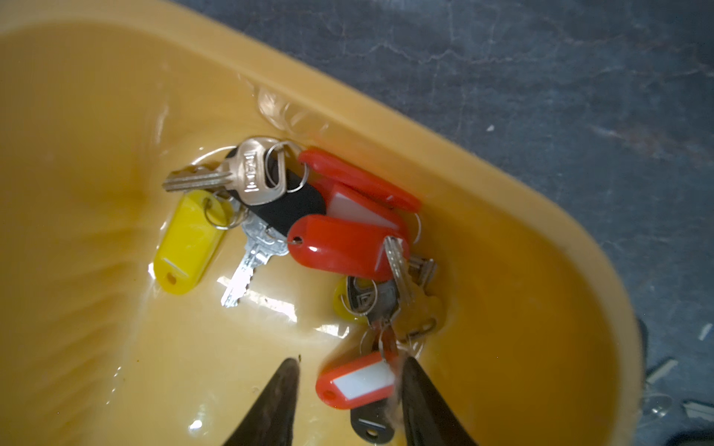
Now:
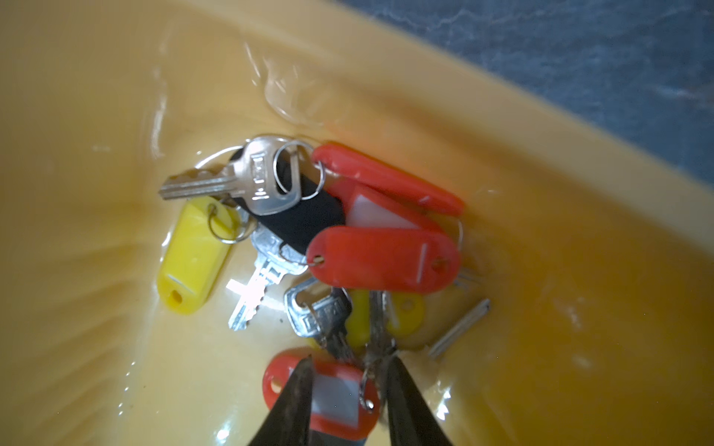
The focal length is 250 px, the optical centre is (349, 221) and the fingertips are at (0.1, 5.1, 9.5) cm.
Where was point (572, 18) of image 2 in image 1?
[533, 66]
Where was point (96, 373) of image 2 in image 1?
[92, 347]
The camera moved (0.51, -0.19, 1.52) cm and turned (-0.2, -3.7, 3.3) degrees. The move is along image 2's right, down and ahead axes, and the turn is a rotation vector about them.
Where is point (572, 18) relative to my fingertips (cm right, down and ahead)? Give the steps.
Match in image 1: (533, 66)
Lens distortion: small
With the camera's turn undone = (533, 66) rotated by (0.2, 3.7, -3.3) degrees = (550, 45)
Parallax in y = 45 - 18 = 27 px
Pixels from centre = 45 - 221 = -176 px
Depth = (focal length · move down - pixels from centre · move ahead) / parallax = (250 · (-0.19) - (-176) · 1.52) / 27 = (-47.5 - (-267.52)) / 27 = 220.02 / 27 = 8.1 cm
Right of the camera ≈ 7.3 cm
Down from the camera ≈ -6.2 cm
From the fingertips = (right, down, depth) - fingertips = (7.3, -6.2, 8.1) - (0.1, 5.1, 9.5) = (7.2, -11.3, -1.4) cm
Between the fingers? no
